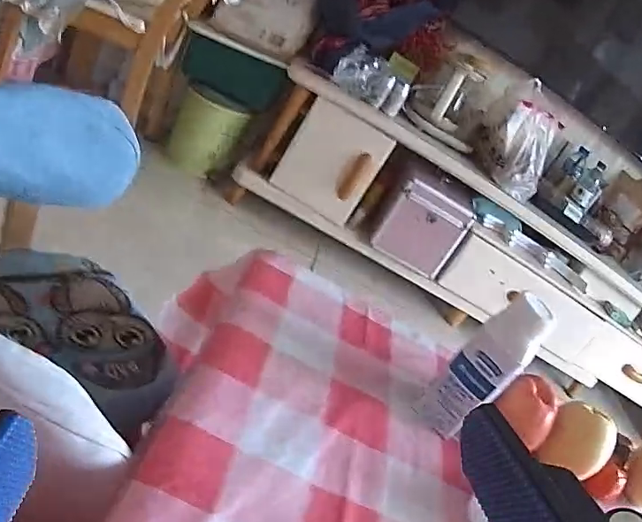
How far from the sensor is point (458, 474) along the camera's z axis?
1.343 ft

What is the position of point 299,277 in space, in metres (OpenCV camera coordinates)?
(-0.021, 0.016, 0.525)

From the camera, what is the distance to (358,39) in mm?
1370

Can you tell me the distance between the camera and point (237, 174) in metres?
1.500

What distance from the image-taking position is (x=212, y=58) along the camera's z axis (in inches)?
56.23

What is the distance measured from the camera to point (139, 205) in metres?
1.313

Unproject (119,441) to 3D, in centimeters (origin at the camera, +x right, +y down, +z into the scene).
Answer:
(-11.2, 10.3, 28.2)

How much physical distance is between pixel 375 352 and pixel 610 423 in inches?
9.62

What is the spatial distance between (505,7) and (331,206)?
801mm

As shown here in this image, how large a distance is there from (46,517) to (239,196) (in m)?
1.319

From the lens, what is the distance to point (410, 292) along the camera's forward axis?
1.658 m

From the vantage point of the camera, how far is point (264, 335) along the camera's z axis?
1.397ft

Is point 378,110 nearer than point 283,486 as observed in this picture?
No

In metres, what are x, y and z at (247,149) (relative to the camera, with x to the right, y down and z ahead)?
(-0.212, -0.325, 1.560)

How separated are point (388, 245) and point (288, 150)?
1.227ft

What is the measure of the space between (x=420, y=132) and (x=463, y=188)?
9.18 inches

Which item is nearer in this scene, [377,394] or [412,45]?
[377,394]

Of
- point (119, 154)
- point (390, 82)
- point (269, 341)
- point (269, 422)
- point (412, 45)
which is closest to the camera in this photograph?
point (269, 422)

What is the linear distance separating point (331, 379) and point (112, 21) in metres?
1.064

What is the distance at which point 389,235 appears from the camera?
1477 millimetres

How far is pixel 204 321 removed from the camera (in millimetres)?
578

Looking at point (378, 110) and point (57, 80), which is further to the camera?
point (57, 80)

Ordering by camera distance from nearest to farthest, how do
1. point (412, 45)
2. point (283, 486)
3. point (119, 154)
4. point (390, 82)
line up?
point (283, 486)
point (119, 154)
point (390, 82)
point (412, 45)
